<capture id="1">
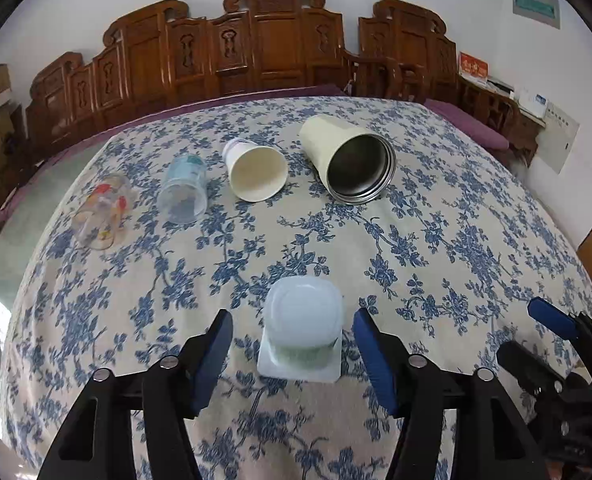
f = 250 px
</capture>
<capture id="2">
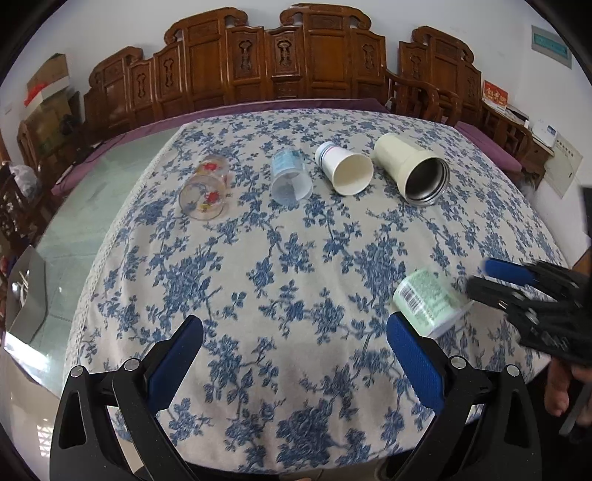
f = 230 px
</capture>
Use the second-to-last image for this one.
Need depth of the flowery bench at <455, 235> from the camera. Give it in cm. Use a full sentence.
Relative to the camera, the flowery bench at <455, 235> sits at a depth of 25.9 cm.

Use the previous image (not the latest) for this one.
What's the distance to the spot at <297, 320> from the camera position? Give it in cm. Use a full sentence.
The z-distance from the camera to the spot at <297, 320> is 13.2 cm.

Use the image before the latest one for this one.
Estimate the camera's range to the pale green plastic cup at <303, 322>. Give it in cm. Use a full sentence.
The camera is separated from the pale green plastic cup at <303, 322> by 13.1 cm.

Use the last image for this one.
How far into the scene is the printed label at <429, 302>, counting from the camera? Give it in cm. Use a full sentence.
The distance between the lens and the printed label at <429, 302> is 17.4 cm.

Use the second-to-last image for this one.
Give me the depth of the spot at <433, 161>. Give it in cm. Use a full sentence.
The distance from the camera to the spot at <433, 161> comes out to 38.2 cm.

